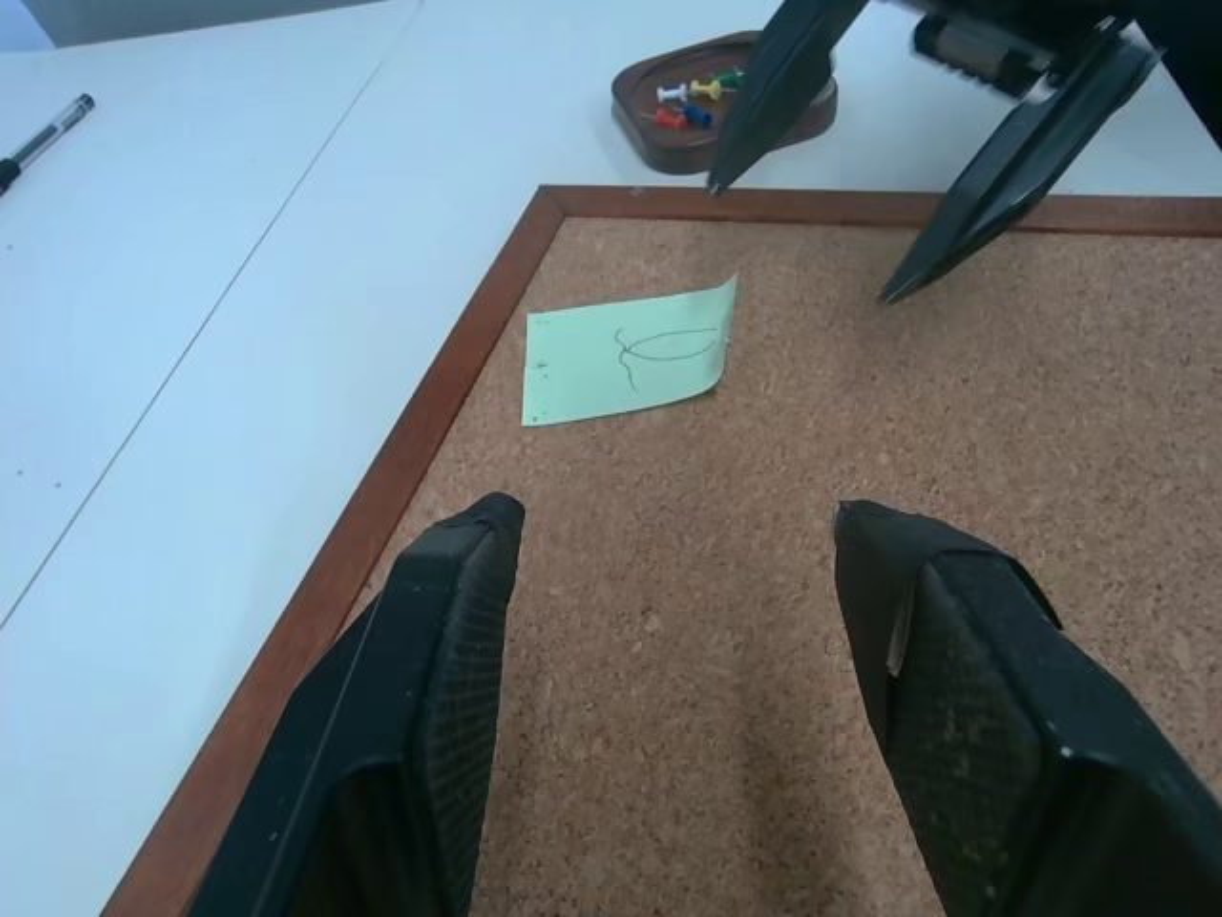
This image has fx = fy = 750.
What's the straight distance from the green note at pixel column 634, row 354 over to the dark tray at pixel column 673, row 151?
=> Around 11.8 cm, point to point.
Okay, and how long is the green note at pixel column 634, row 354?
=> Around 6.5 cm, longest side.
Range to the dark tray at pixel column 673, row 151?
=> Depth: 30.5 cm.
